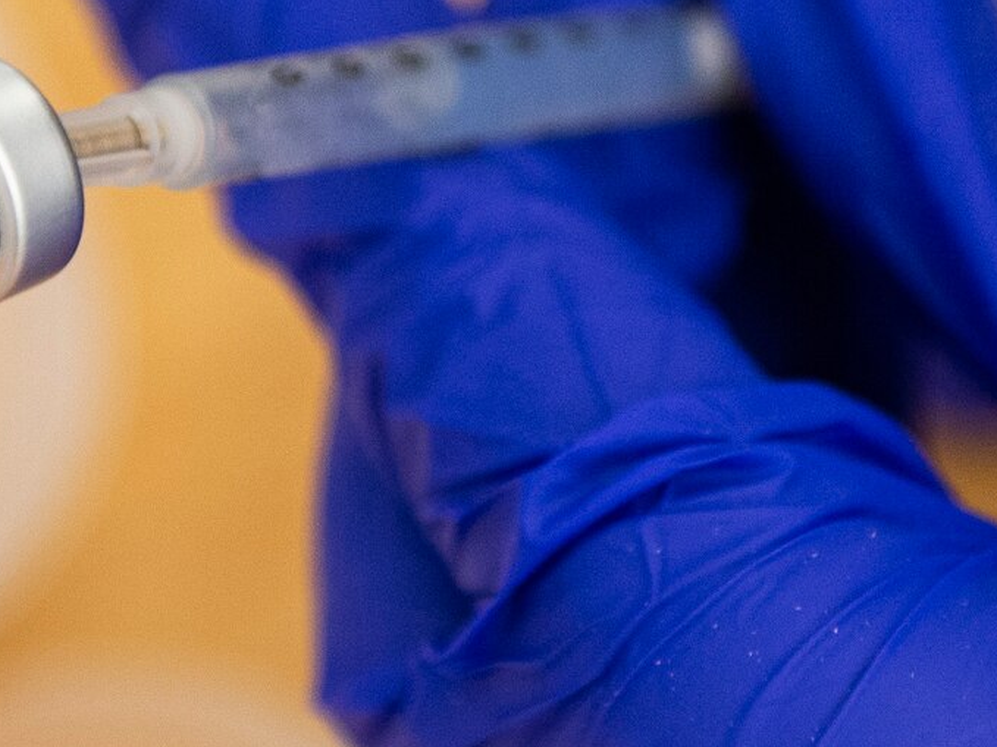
what depth is the syringe barrel @ 416,99 at
(Unit: metres) Leave out the unit. 0.201
